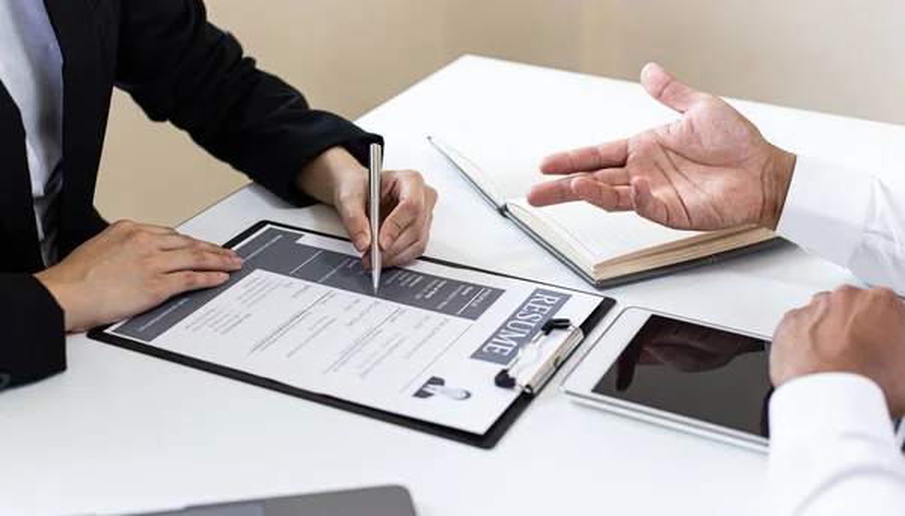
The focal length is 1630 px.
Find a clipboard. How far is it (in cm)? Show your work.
Pixel: (355, 406)
Edges: (88, 334), (554, 374)
Apparent size = sqrt((554 - 88)^2 + (374 - 334)^2) = 468 px
Real size ≈ 28.1 cm
Depth = focal length * real size / apparent size = 1630 * 28.1 / 468 = 97.9 cm
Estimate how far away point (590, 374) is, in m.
1.012
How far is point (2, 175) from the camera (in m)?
1.156
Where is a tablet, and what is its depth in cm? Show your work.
Pixel: (679, 376)
Edges: (584, 358), (770, 394)
Apparent size = sqrt((770 - 584)^2 + (394 - 358)^2) = 189 px
Real size ≈ 11.7 cm
Depth = focal length * real size / apparent size = 1630 * 11.7 / 189 = 100.9 cm
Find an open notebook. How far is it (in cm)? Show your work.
Pixel: (595, 228)
Edges: (429, 138), (776, 243)
Apparent size = sqrt((776 - 429)^2 + (243 - 138)^2) = 363 px
Real size ≈ 26.1 cm
Depth = focal length * real size / apparent size = 1630 * 26.1 / 363 = 117.2 cm
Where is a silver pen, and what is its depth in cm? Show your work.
Pixel: (374, 210)
Edges: (374, 144), (374, 293)
Apparent size = 293 - 144 = 149 px
Real size ≈ 10.5 cm
Depth = focal length * real size / apparent size = 1630 * 10.5 / 149 = 114.9 cm
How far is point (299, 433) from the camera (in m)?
0.976
